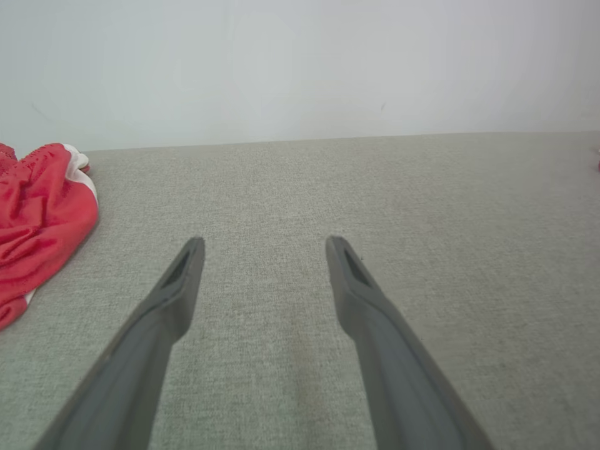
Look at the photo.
the point at (418, 195) depth from viewpoint ... 270 mm
the point at (55, 247) z distance from camera ... 174 mm
the point at (164, 236) behind the point at (203, 414) (depth) ... 83 mm
farthest of the point at (204, 335) and the point at (360, 324) ... the point at (204, 335)
